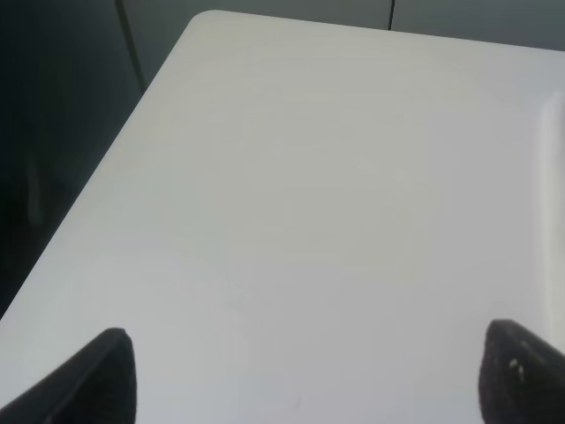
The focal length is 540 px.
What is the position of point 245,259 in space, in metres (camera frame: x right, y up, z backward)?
(-0.028, -0.040, -0.421)

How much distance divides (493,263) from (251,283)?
188 millimetres

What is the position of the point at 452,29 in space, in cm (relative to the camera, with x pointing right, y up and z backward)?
(21.9, 23.0, -69.5)

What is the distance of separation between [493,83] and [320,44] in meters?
0.191

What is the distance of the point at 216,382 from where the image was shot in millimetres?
356

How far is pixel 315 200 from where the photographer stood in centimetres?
46.1

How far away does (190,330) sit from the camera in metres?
0.381

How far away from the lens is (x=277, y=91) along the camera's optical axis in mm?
558

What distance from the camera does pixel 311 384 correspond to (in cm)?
35.6

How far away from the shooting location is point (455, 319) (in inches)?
15.29

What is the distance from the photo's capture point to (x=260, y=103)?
0.545 m

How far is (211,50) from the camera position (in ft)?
1.985

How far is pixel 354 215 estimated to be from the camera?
45.0 centimetres

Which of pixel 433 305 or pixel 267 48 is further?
pixel 267 48

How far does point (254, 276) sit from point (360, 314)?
0.276 feet

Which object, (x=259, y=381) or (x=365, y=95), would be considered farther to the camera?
(x=365, y=95)

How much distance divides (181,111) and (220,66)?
0.272ft

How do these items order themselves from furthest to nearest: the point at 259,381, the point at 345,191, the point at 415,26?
the point at 415,26 > the point at 345,191 > the point at 259,381

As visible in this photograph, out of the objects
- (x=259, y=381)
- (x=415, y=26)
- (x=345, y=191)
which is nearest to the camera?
(x=259, y=381)

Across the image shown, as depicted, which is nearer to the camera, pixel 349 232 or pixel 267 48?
pixel 349 232

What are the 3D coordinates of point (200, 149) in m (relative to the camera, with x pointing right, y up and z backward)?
(-0.075, 0.055, -0.501)

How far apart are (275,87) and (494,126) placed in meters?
0.221

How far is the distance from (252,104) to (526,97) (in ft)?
0.916
